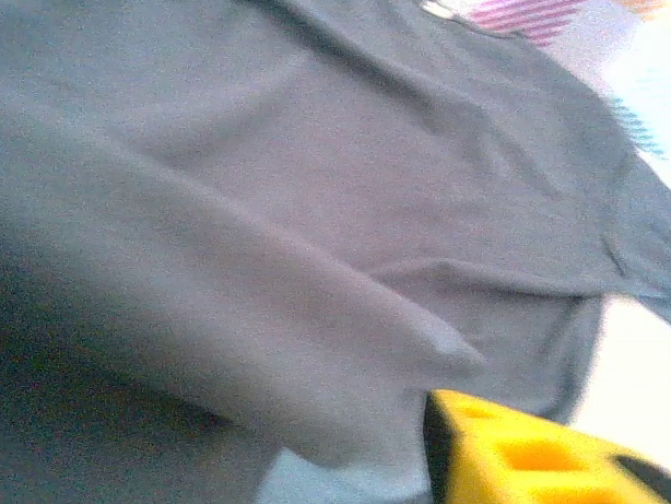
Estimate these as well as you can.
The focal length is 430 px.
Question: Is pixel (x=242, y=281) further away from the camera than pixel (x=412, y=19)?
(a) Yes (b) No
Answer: b

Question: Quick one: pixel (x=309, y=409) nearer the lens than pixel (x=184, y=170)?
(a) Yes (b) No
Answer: a

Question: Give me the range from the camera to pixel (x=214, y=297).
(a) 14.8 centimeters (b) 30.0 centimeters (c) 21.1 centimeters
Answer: c

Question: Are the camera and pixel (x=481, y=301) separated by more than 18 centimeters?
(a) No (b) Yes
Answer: b

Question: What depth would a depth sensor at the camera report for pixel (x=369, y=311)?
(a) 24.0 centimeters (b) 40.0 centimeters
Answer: a

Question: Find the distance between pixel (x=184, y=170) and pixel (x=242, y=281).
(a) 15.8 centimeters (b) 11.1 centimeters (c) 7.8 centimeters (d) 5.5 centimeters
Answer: c

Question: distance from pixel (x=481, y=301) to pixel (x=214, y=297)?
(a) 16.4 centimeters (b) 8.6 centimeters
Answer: a

